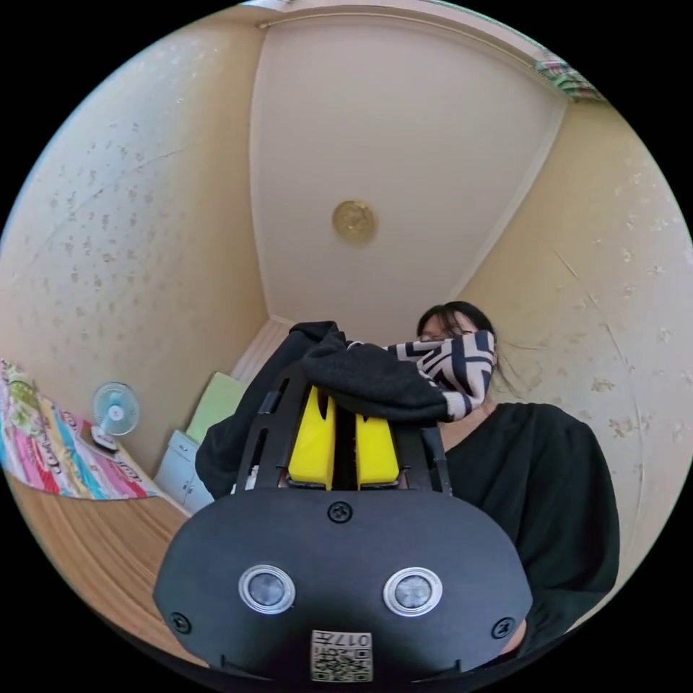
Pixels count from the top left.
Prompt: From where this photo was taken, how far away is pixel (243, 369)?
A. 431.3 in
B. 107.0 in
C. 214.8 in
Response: B. 107.0 in

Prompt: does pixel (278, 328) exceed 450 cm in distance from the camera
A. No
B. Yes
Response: A. No

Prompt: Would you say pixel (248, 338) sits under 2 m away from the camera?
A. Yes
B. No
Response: B. No

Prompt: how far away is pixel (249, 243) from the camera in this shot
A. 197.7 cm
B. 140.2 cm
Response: A. 197.7 cm

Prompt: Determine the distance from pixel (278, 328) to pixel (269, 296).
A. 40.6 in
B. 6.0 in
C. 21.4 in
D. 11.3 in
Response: C. 21.4 in

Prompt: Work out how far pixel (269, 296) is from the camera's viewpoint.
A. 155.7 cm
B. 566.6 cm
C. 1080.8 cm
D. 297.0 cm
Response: D. 297.0 cm

